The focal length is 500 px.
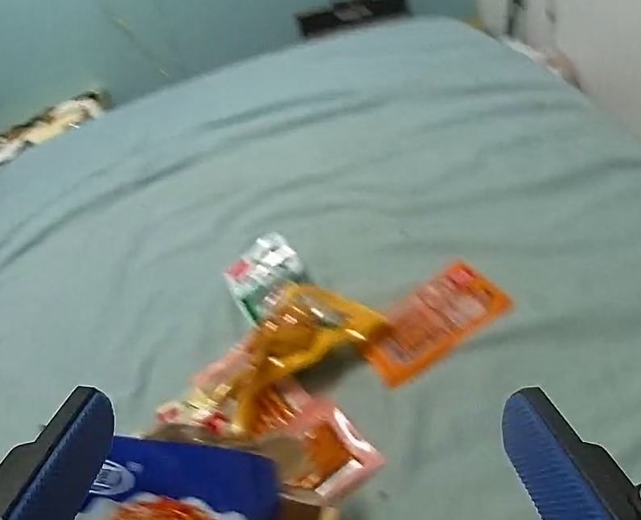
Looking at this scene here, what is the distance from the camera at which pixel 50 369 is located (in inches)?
14.96

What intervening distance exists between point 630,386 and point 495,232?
17.1cm

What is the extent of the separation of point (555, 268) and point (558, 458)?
27.8 centimetres

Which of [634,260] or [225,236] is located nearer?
[634,260]

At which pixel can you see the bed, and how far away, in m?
(470, 158), 0.468 m

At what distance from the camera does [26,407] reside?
1.146 feet

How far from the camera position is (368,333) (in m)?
0.33

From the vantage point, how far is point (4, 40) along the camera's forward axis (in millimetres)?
1580

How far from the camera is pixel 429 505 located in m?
0.23

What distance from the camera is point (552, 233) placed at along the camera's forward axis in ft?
1.17

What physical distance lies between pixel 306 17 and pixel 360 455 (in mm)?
1679

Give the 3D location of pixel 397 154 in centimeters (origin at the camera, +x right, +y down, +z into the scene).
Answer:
(8.1, -11.0, 50.9)

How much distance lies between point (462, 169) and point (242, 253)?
222 millimetres

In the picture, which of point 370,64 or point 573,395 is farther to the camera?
point 370,64

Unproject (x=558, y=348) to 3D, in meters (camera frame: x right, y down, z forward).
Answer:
(0.147, 0.055, 0.279)

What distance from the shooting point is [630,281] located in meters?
0.30

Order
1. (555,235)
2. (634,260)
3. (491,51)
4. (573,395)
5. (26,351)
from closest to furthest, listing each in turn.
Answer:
(573,395) → (634,260) → (555,235) → (26,351) → (491,51)

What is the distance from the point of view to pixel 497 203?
1.322 feet
